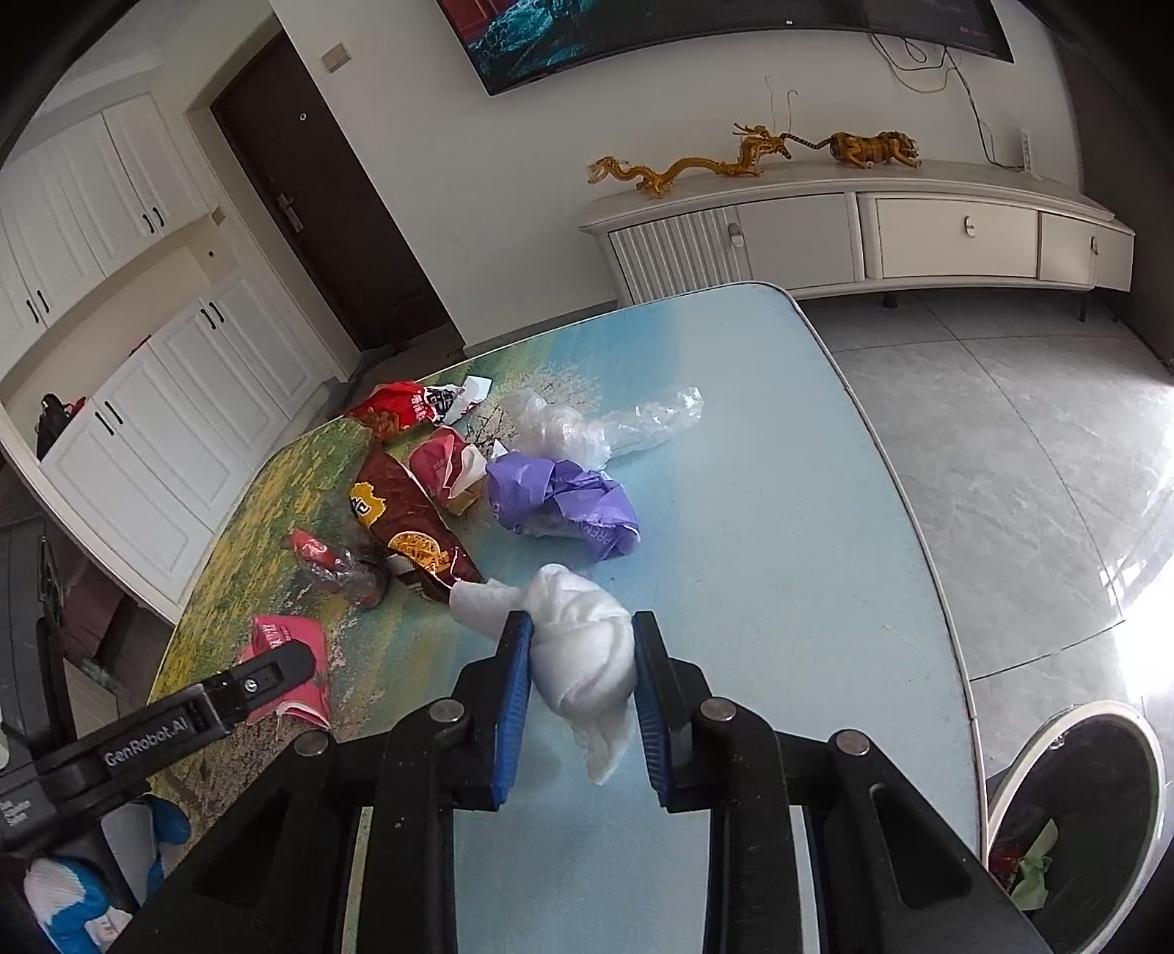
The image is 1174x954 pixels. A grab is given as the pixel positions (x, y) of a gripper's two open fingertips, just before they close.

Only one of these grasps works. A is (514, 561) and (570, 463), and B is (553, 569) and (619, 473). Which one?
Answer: B

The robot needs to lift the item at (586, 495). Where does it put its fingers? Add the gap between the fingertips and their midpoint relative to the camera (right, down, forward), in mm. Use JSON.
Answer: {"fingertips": [[493, 536], [652, 493]], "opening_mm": 71, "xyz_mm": [-5, 2, 185]}

